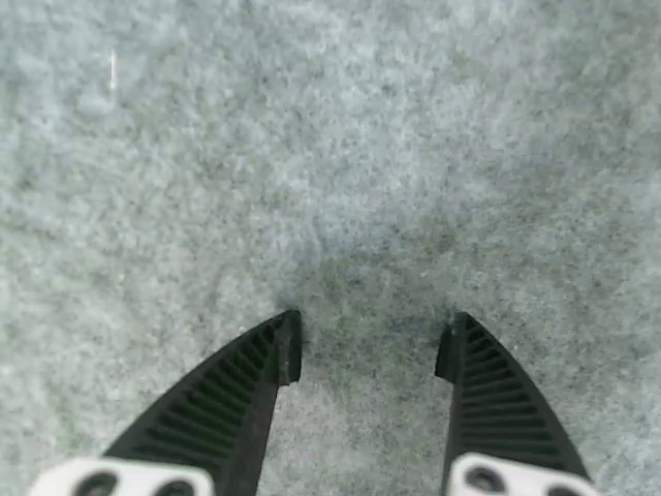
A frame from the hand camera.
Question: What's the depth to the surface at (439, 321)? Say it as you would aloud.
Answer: Twelve centimetres.

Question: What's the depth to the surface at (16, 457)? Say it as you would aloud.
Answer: Twelve centimetres.

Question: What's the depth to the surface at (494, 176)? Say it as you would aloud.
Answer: Eleven centimetres.

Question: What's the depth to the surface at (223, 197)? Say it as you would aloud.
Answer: Eleven centimetres.

